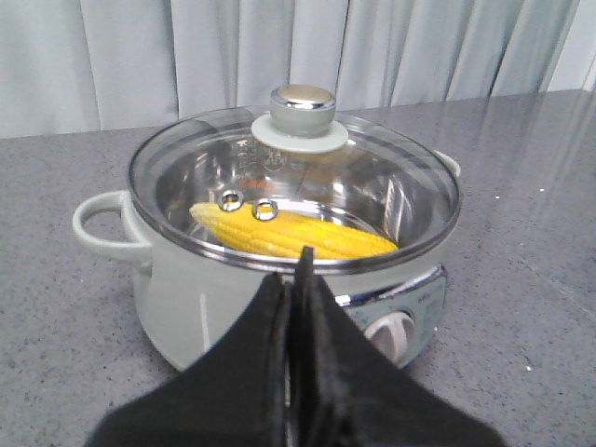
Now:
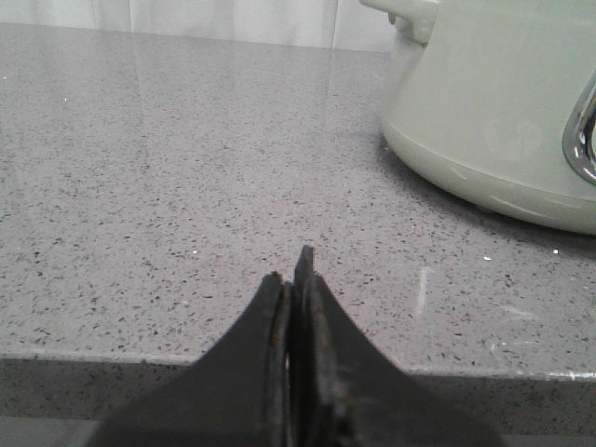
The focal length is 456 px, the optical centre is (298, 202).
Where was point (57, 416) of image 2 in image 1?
out of view
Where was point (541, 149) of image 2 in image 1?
hidden
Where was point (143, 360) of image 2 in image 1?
out of view
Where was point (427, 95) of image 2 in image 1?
[163, 316]
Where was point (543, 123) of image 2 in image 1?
hidden
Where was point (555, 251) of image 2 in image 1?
hidden
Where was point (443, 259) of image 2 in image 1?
out of view
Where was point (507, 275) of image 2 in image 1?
out of view
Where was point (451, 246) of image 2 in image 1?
out of view
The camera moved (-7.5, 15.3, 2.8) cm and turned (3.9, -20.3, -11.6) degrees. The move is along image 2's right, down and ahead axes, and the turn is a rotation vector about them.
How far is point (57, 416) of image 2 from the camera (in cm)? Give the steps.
In image 1: out of view, so can't triangulate
Depth: about 18.7 cm
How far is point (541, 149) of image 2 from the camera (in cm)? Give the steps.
In image 1: hidden, so can't triangulate
Depth: about 24.0 cm
